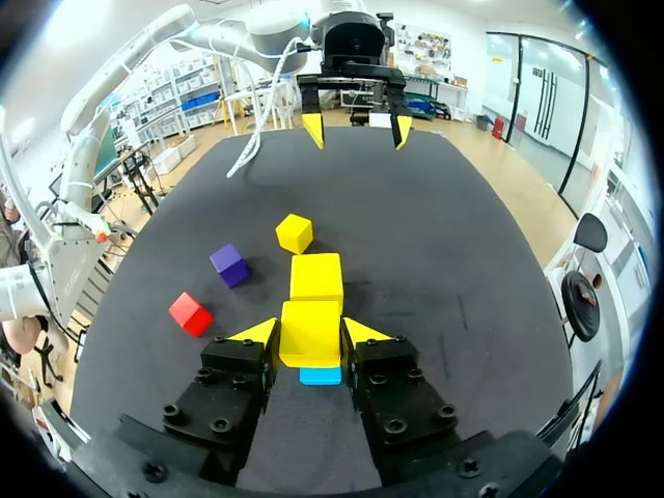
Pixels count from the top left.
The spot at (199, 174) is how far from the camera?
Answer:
16.9 in
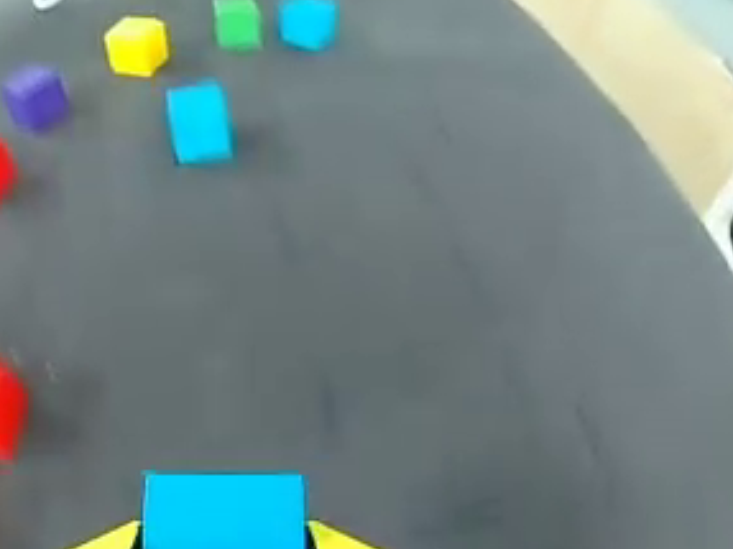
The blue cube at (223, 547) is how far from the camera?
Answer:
3.2 in
